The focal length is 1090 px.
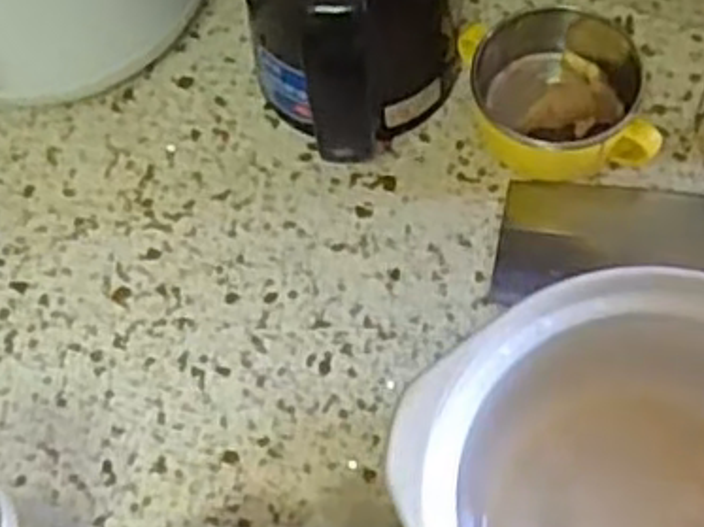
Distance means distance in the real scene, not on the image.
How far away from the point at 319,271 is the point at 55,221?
0.538 ft

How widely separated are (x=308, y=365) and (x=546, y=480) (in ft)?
0.466

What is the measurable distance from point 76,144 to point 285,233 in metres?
0.149

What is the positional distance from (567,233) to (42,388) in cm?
30.9

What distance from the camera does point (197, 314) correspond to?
2.025 ft

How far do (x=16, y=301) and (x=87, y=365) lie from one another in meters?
0.062

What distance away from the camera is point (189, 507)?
1.877 feet

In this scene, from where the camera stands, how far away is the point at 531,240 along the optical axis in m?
0.635

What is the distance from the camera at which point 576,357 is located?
540 mm

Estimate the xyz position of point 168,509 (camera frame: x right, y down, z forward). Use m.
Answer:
(-0.094, 0.126, 0.572)

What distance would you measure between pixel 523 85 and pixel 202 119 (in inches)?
7.82

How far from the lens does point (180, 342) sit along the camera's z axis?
612 mm

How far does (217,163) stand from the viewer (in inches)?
26.00

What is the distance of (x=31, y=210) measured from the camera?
653 millimetres

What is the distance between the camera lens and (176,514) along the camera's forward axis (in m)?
0.571

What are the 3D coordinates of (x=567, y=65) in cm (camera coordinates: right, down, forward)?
(12.8, -11.8, 63.8)

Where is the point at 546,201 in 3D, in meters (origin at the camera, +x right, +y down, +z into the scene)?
(0.114, -0.037, 0.634)

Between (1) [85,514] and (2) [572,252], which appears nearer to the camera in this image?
(1) [85,514]

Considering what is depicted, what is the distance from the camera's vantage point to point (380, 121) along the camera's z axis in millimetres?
635
